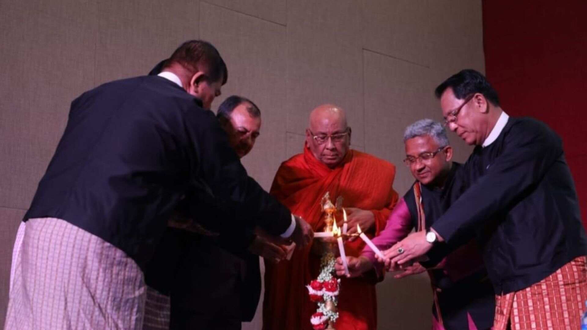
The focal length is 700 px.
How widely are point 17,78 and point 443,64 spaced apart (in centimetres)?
308

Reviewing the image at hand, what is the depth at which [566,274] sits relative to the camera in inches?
87.2

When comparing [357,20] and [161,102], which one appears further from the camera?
[357,20]

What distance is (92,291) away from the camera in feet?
6.22

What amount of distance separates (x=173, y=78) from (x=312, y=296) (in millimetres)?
1026

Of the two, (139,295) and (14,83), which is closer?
(139,295)

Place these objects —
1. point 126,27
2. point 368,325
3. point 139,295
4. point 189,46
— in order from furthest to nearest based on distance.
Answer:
point 126,27
point 368,325
point 189,46
point 139,295

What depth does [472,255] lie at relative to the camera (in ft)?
9.49

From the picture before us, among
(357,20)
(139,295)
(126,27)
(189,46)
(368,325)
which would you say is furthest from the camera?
(357,20)

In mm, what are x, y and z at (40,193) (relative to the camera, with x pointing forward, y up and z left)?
(2008, -82, 721)

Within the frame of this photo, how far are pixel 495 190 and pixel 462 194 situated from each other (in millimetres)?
129

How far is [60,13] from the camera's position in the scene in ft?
11.4

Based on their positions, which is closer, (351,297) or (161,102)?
(161,102)

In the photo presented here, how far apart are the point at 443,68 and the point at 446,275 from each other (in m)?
2.57

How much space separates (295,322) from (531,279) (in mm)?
1164

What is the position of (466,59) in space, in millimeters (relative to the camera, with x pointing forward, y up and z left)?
(5320, 801, -1305)

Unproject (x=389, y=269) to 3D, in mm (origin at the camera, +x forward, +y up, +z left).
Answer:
(2730, -405, -372)

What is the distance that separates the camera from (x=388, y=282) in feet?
14.9

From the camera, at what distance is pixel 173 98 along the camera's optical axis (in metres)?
2.10

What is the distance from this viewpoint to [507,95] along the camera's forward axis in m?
5.15

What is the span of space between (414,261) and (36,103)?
1927 millimetres

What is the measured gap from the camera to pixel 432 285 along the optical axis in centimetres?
307

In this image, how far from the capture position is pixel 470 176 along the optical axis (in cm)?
263
